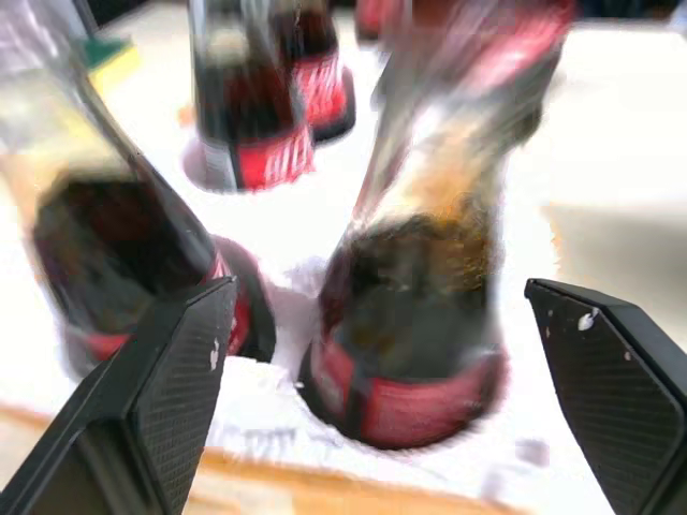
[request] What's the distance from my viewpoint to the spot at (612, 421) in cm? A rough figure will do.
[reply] 7
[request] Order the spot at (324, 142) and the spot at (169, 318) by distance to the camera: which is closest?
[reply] spot at (169, 318)
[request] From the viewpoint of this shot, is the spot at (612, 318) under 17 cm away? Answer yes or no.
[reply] Yes
